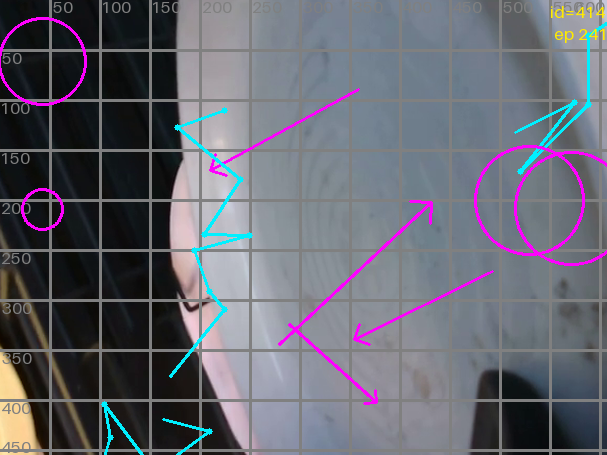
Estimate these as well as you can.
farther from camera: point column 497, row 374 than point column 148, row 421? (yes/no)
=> no
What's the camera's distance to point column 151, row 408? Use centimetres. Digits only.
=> 32.9
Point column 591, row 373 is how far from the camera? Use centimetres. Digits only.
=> 9.4
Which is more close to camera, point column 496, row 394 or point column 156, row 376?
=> point column 496, row 394
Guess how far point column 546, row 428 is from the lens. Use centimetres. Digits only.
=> 9.1
